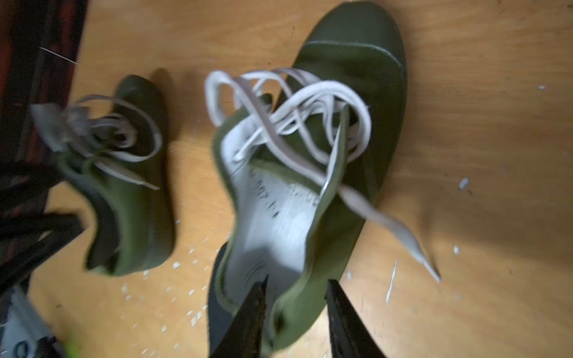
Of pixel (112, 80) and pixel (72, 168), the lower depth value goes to pixel (72, 168).
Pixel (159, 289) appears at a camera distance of 27.3 centimeters.
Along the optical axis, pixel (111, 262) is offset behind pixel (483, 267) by 8.9 centimeters.
